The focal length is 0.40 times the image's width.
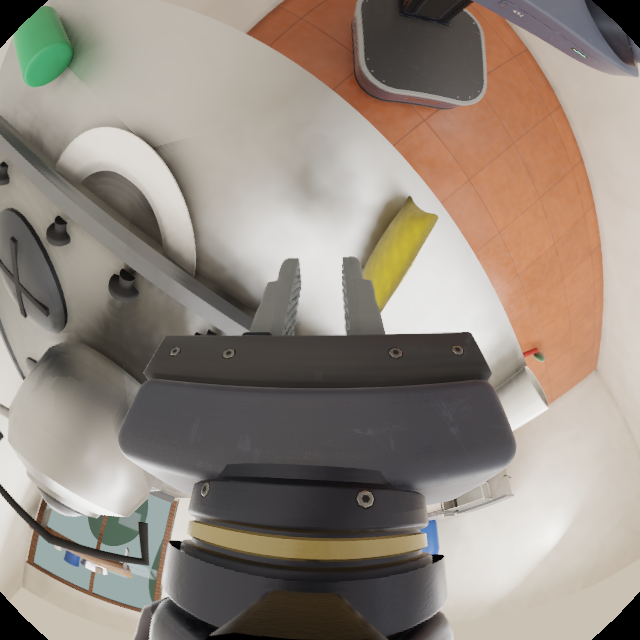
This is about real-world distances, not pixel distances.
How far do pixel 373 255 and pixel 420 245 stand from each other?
0.049 meters

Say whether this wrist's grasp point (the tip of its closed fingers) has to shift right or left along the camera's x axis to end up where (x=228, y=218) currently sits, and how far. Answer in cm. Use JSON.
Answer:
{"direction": "left", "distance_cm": 8.6}

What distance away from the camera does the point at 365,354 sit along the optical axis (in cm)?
7.2

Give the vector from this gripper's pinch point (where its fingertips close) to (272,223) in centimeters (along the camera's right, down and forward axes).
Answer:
(-4.4, -5.6, 5.6)

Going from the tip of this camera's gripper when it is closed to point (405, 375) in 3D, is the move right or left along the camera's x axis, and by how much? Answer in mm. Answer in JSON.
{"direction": "right", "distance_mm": 22}

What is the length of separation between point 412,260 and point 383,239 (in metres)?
0.037

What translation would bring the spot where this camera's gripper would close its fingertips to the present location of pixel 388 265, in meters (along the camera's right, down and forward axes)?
(0.050, -0.009, 0.020)

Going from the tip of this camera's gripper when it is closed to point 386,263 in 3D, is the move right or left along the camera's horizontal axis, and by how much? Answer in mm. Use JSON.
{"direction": "right", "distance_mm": 49}

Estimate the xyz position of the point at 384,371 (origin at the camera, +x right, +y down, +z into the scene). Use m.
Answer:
(0.018, 0.014, 0.067)

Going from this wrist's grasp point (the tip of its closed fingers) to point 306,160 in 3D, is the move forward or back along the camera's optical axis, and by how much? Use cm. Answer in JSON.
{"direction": "forward", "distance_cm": 1.9}

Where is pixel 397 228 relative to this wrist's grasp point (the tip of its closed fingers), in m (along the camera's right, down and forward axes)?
(0.056, -0.036, 0.012)

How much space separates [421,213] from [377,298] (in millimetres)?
74

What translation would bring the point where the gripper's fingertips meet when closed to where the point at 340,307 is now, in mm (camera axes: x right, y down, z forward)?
(21, 18, 114)

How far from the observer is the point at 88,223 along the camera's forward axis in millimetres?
158

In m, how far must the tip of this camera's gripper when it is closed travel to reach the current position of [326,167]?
0.097

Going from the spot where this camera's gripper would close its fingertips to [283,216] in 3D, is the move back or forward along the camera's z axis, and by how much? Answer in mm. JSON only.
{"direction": "forward", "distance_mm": 52}

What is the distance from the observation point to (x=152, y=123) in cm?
14.6

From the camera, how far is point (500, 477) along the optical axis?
6.343 ft

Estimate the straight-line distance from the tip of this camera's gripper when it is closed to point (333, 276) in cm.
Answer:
9.1

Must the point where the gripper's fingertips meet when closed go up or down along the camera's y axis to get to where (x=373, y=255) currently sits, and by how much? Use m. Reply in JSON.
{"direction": "up", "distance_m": 0.021}
